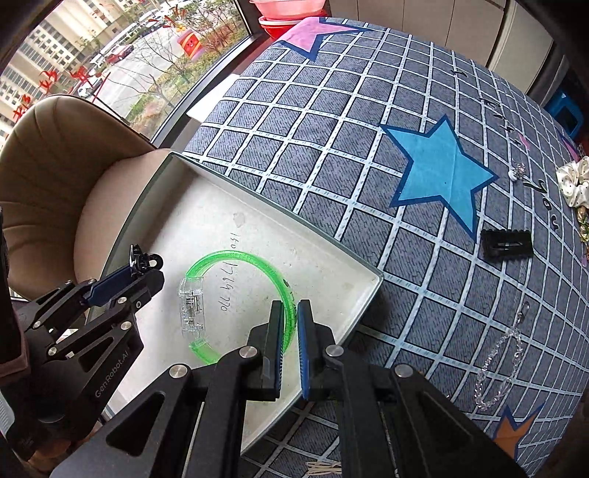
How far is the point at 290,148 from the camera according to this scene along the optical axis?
0.643 feet

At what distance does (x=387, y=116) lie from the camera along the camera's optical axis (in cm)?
18.4

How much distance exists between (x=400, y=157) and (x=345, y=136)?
0.054 m

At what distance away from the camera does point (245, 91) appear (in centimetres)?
22.2

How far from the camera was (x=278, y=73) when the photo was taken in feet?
0.730

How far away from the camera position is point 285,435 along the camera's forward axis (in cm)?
14.9

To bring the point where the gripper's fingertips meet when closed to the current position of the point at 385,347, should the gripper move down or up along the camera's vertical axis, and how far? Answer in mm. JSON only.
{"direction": "down", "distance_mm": 36}

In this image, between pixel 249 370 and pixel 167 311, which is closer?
pixel 249 370

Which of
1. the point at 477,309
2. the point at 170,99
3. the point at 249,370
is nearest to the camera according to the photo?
the point at 249,370

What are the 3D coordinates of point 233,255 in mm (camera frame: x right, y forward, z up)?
(-32, 130, -3)

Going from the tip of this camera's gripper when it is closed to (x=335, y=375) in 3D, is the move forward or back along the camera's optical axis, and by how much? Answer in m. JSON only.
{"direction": "back", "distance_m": 0.060}

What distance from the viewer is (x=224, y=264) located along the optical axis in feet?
0.596

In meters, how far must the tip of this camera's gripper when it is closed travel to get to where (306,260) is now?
0.053

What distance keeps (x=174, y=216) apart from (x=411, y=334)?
0.776 feet

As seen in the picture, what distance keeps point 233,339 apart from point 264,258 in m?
0.071

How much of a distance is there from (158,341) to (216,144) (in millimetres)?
211

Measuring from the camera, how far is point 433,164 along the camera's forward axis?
0.166 m

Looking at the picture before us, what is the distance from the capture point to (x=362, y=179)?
177 mm

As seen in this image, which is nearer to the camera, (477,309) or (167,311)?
(477,309)

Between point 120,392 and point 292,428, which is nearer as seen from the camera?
point 292,428

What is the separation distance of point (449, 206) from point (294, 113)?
6.89 inches

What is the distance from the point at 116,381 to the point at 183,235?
14.6cm

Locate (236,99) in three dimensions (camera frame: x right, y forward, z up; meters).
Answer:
(-0.063, 0.222, 0.181)

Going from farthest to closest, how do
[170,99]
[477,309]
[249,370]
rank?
[170,99] > [477,309] > [249,370]

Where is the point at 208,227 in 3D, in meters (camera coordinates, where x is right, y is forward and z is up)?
(-0.071, 0.192, 0.021)

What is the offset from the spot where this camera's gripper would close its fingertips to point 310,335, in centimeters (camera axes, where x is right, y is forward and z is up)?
(0.8, -4.2, 0.2)

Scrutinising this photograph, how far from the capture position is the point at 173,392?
0.166 ft
